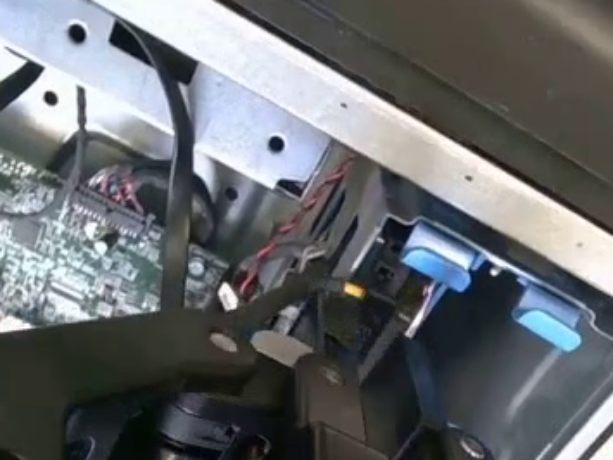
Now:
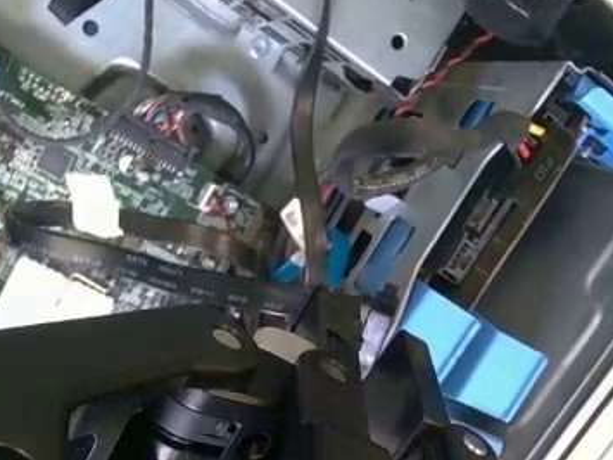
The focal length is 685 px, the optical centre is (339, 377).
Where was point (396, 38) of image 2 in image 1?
[273, 140]
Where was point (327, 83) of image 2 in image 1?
hidden
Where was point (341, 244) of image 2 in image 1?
hidden
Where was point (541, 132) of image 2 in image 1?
[360, 296]
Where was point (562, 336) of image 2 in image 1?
out of view
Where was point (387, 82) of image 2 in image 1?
[270, 185]
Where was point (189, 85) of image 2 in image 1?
[150, 147]
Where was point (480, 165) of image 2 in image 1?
hidden
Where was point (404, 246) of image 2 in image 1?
hidden
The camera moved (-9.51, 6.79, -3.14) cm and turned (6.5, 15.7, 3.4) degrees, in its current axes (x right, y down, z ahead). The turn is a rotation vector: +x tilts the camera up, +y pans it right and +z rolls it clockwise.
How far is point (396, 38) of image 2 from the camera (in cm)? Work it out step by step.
In image 1: (273, 140)
Lens distortion: small
With the camera's turn undone = (273, 140) rotated by (-6.5, -15.7, -3.4) degrees = (66, 222)
Parallax in x = 66 - 396 = -330 px
Pixels from centre = 66 - 339 = -273 px
Depth = (focal length · move right - pixels from centre · move ahead) / parallax = (685 · (-9.51) - (-273) · (-3.14)) / (-330) = (-6514.35 - 857.22) / (-330) = -7371.57 / (-330) = 22.3 cm
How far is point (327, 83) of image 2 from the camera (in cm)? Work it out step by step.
In image 1: hidden, so can't triangulate
Estimated depth ≈ 30.7 cm
